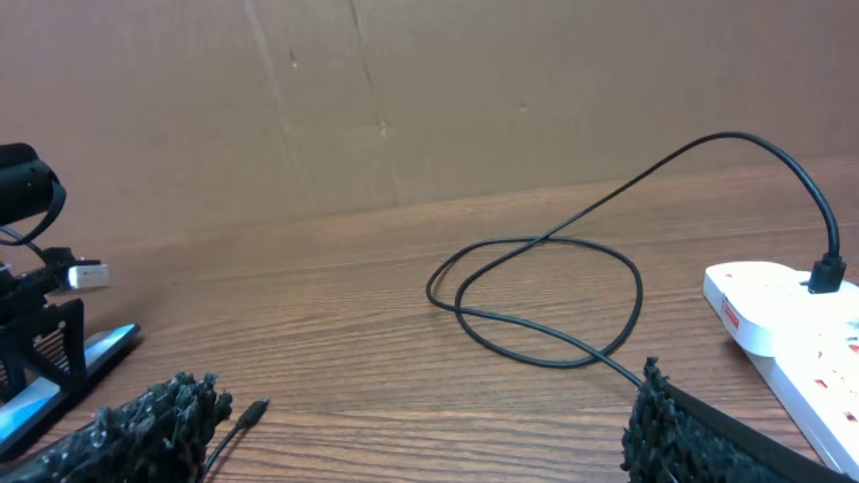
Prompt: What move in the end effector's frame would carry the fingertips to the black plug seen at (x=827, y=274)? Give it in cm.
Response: right by 24.7 cm, down by 5.9 cm, forward by 16.4 cm

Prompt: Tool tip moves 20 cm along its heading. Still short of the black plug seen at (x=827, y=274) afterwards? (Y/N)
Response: N

